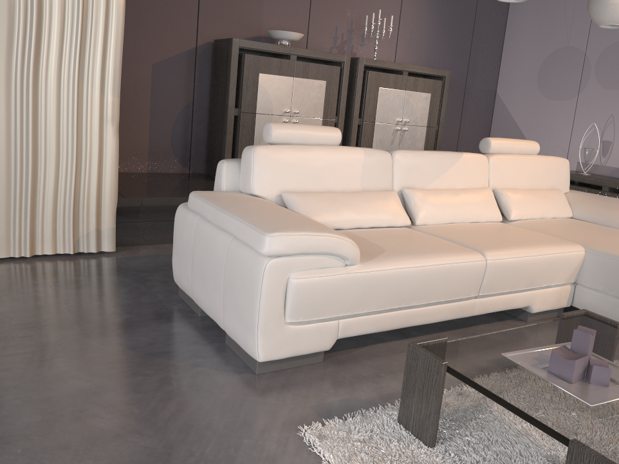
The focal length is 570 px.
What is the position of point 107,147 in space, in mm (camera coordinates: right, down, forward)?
(-1118, -470, 3149)

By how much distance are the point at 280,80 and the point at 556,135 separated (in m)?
2.98

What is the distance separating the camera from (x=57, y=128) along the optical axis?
2990mm

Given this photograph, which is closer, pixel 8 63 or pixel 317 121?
pixel 8 63

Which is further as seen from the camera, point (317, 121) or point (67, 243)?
point (317, 121)

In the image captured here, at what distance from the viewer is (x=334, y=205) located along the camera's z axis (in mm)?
2636

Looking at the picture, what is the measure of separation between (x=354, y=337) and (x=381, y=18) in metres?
3.42

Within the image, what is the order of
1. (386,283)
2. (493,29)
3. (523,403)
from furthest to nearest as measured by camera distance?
1. (493,29)
2. (386,283)
3. (523,403)

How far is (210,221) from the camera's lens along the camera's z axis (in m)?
2.29

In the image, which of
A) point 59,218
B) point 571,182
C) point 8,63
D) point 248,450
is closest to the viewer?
point 248,450

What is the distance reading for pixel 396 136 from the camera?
5.14 metres

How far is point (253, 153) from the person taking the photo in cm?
256

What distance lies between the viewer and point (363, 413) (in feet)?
6.05

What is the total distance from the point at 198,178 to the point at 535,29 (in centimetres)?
386

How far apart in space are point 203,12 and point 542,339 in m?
3.60

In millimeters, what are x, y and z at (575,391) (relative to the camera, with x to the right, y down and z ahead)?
(704, 422, 1524)

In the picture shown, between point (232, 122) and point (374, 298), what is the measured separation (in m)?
2.51

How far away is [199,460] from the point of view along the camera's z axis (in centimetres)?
156

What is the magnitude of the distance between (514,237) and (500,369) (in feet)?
4.35

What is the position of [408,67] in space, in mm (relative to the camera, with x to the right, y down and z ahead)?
(891, -1473, 5038)

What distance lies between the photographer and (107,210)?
3.23 metres

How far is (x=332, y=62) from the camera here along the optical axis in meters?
4.81

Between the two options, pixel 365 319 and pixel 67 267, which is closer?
pixel 365 319
